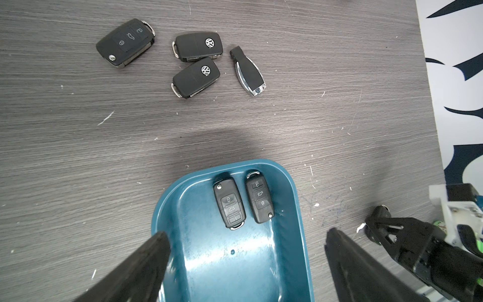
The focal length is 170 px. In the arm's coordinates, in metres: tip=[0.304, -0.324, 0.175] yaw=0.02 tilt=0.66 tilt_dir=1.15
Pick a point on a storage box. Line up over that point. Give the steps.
Storage box: at (294, 198)
Where the gripper would land: (210, 197)
Error right in the picture ≈ 0.094 m
Error up in the picture ≈ 0.004 m
Picture right, in the arm's axes = (cos(yaw), sin(yaw)) = (cos(0.02), sin(0.02)) = (1.000, 0.020)
Picture up, in the arm's axes = (-sin(yaw), cos(yaw)) = (-0.020, 1.000)
Move = error right · picture right + error up · picture up = 0.094 · (1.000, 0.020) + 0.004 · (-0.020, 1.000) = (0.094, 0.006) m
Goal = tip + move = (0.304, -0.324) + (0.094, 0.006) = (0.398, -0.318) m
Length of the move = √(0.094² + 0.006²) = 0.094 m
Lined up already (within 0.02 m)? 0.094 ≥ 0.02, so no
